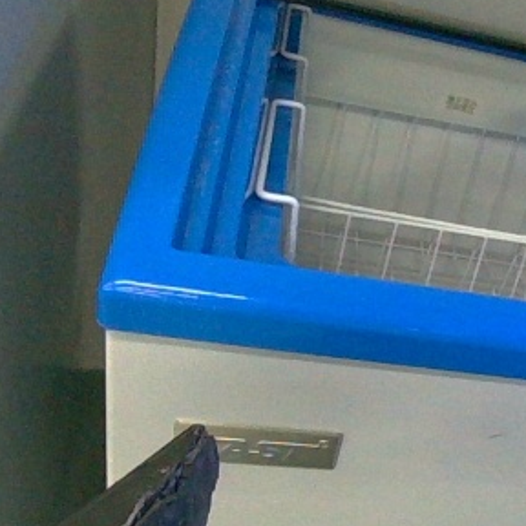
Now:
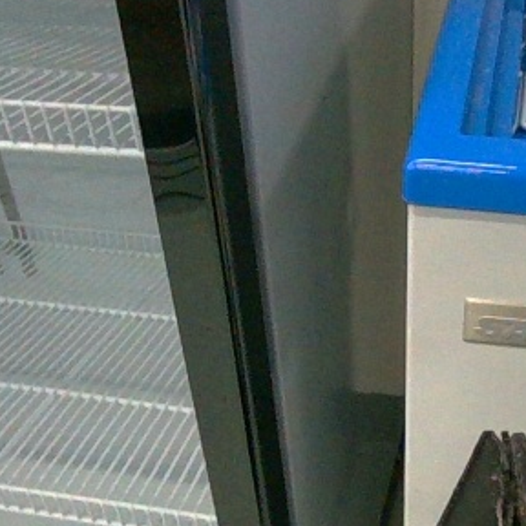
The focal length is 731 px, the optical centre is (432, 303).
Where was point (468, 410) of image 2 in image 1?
hidden
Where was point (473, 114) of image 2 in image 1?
[194, 205]
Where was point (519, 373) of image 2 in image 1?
[236, 484]
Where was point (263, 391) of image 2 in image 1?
out of view
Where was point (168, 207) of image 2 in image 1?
out of view
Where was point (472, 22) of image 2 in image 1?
[205, 68]
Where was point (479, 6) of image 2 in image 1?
[217, 42]
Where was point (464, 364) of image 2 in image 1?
hidden
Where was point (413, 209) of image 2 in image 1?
[112, 333]
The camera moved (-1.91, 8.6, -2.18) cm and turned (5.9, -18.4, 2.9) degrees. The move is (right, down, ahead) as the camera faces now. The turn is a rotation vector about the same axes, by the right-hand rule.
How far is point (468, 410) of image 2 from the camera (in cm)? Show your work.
In image 1: hidden, so can't triangulate
Depth ≈ 37.4 cm
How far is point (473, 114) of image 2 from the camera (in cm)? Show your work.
In image 1: (194, 205)
Lens distortion: small
Corrected for the turn = (194, 205) rotated by (-5.9, 18.4, -2.9) degrees = (435, 290)
Parallax in y = 290 - 114 = 176 px
Pixels from centre = 290 - 303 = -13 px
Depth = (focal length × move down - pixels from centre × move ahead) / parallax = (731 × 8.6 - (-13) × (-2.18)) / 176 = (6286.6 - 28.34) / 176 = 6258.26 / 176 = 35.6 cm
